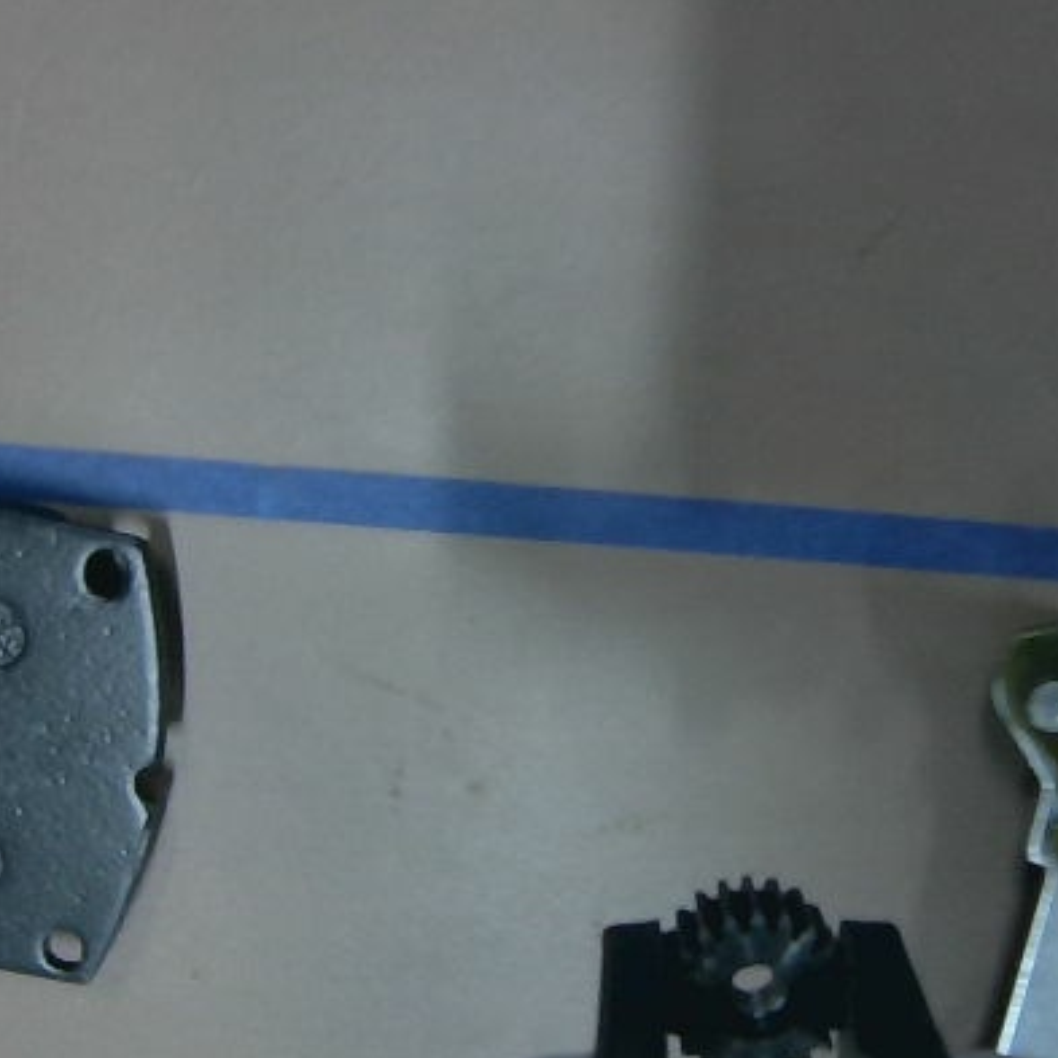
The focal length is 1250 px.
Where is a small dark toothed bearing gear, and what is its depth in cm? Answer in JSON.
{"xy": [757, 946], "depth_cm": 15.3}
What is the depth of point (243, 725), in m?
0.22
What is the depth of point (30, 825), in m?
0.21
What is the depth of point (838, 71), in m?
0.19
